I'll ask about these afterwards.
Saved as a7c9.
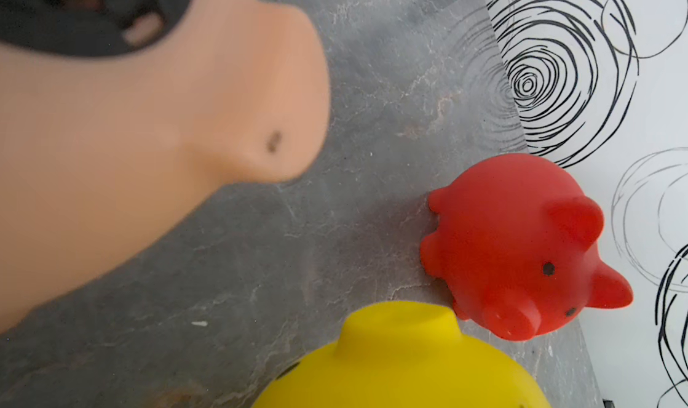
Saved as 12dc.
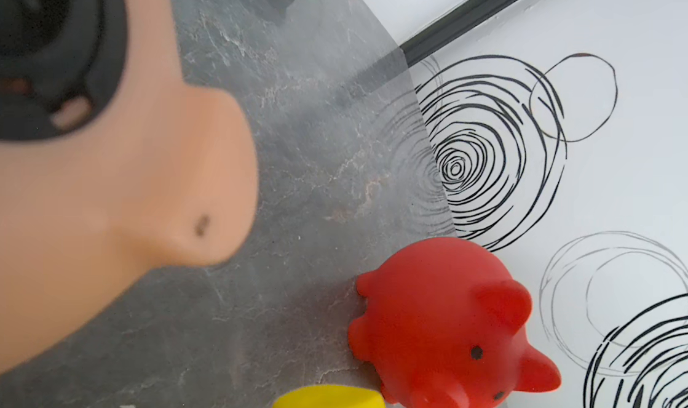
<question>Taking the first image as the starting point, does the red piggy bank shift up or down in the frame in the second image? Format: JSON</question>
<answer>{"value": "down"}</answer>
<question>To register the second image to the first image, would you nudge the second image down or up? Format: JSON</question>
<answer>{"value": "up"}</answer>
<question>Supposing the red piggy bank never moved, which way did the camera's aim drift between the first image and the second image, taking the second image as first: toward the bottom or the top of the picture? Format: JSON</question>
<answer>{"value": "the bottom"}</answer>
